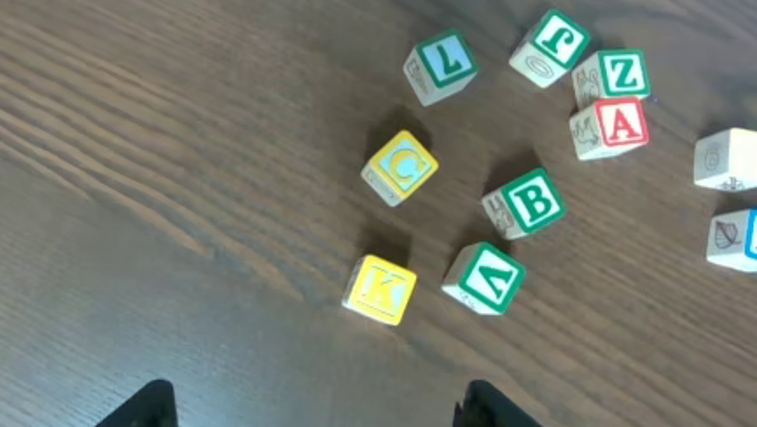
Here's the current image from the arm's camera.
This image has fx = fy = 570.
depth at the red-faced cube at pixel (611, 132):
0.334 m.
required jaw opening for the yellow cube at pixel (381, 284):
0.033 m.
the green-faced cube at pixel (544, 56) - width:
0.033 m.
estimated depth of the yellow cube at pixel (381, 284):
0.308 m.
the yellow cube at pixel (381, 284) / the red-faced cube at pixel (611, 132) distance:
0.166 m.
